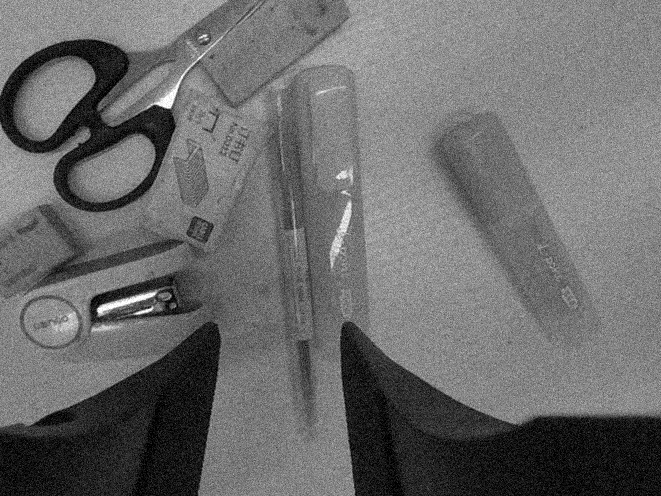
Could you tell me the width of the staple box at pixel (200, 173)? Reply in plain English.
Somewhere near 29 millimeters.
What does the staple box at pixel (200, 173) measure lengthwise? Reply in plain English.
It measures roughly 51 millimeters.
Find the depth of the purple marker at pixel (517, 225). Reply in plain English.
I'd estimate 188 millimeters.
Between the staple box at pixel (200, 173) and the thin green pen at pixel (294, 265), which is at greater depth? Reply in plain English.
The thin green pen sits farther back.
